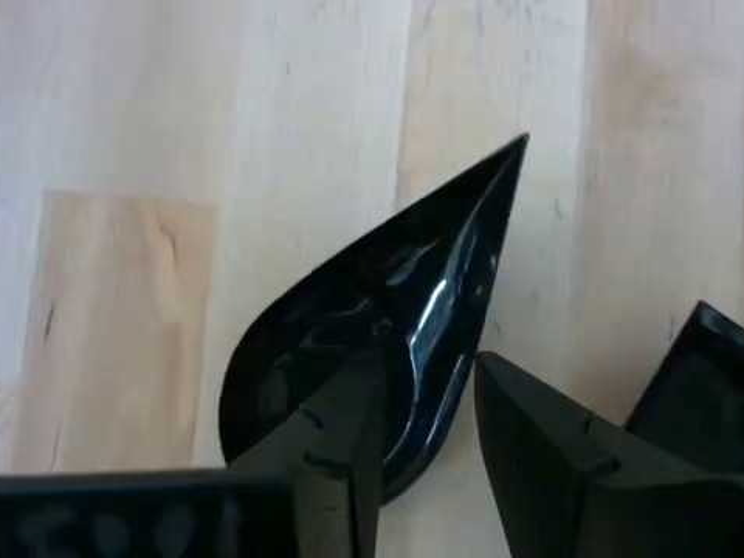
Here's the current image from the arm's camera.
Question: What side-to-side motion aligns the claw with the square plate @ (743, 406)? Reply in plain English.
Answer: That's 7.8 centimetres right.

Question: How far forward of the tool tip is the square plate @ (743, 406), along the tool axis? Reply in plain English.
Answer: I'd say 0.9 centimetres.

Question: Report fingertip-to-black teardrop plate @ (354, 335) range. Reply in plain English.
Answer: Approximately 2.2 centimetres.

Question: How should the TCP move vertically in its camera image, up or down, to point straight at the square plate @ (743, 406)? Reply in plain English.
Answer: In the picture, down.

